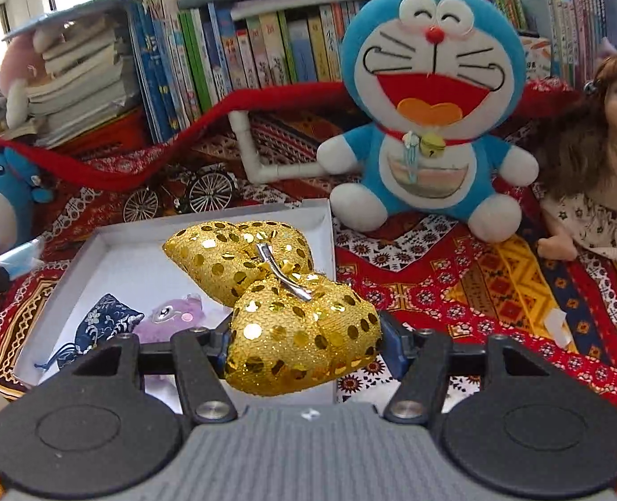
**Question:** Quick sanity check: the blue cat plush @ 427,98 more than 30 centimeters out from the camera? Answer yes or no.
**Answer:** No.

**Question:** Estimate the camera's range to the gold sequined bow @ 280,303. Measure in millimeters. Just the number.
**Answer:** 116

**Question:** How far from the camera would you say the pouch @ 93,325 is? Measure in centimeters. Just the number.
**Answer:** 24.6

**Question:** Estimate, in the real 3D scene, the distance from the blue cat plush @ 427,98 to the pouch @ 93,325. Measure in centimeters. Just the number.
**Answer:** 34.6

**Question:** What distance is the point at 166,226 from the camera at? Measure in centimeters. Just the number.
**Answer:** 35.8

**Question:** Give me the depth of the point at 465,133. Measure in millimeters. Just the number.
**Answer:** 256

